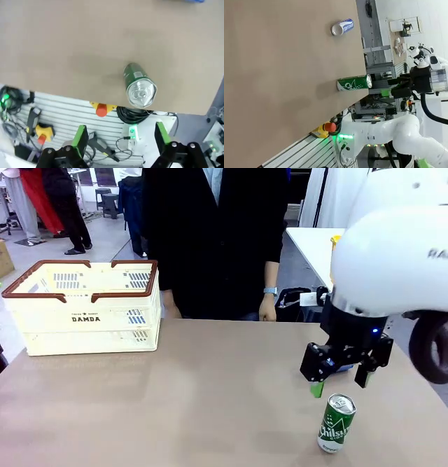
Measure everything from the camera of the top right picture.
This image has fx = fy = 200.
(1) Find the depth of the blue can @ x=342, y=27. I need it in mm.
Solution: Around 781 mm
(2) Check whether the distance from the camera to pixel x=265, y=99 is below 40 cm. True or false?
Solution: False
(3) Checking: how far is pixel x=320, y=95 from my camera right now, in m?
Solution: Around 0.691 m
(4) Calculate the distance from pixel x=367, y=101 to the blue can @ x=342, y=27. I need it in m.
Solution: Around 2.334 m
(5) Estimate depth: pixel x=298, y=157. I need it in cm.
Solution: Around 73.6 cm
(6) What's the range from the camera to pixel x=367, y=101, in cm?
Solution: Around 302.3 cm
